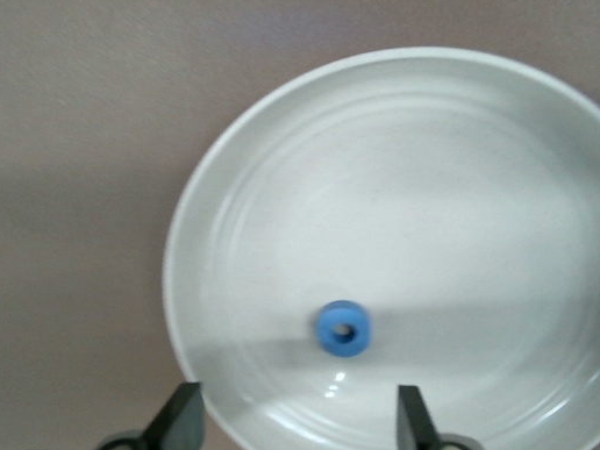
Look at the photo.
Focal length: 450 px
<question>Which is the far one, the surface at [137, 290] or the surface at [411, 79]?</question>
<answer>the surface at [137, 290]</answer>
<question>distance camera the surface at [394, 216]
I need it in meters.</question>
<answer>0.184 metres</answer>
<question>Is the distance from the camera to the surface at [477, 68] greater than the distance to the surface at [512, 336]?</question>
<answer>nope</answer>
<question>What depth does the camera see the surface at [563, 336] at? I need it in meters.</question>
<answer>0.184 metres</answer>
